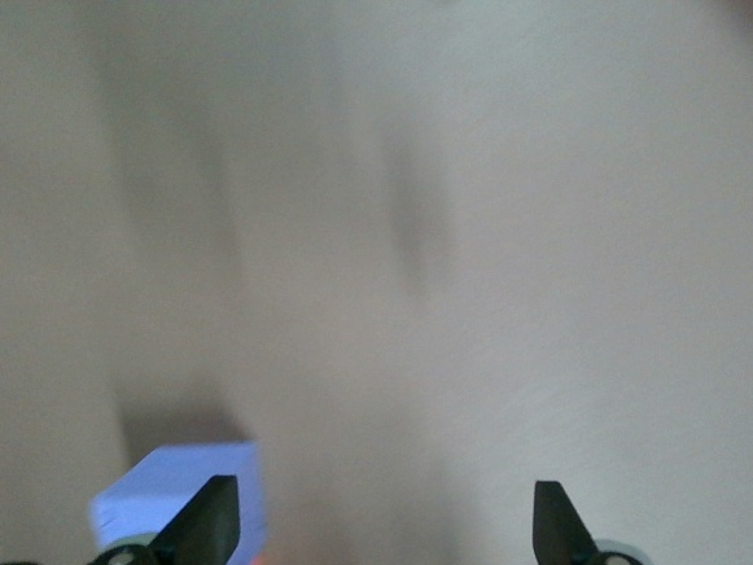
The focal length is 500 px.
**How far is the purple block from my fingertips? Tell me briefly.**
Estimated at 139 mm.

